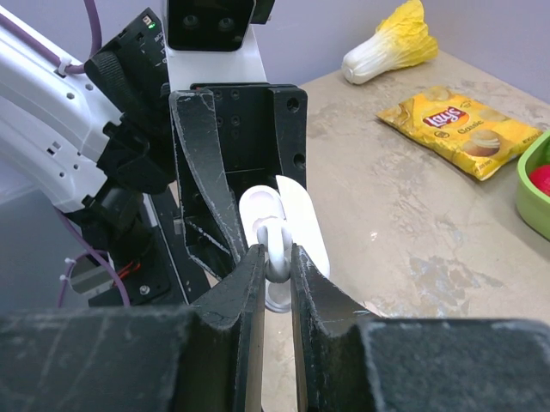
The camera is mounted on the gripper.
Tell me the distance from the viewpoint to pixel <327, 182>. Use centimetres. Tell me briefly.
58.1 cm, roughly.

What is the Euclidean distance between pixel <327, 182> and pixel <265, 21>? Use centimetres. Tell me briefly.
Roughly 41.0 cm in a straight line.

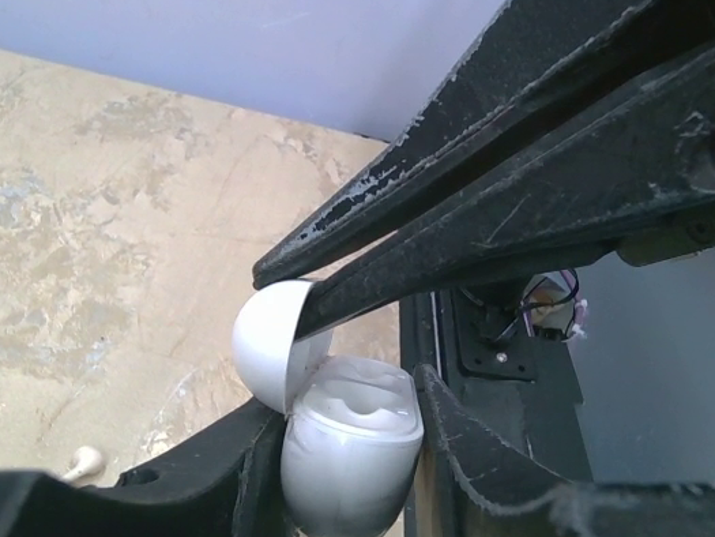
Tell me the distance from the viewpoint to pixel <489, 425>. Use centimetres. Tell me briefly.
40.8 cm, roughly.

What is the Euclidean distance between pixel <496, 26> and pixel <443, 440>? Use centimetres. Tell me briefly.
Roughly 6.5 cm in a straight line.

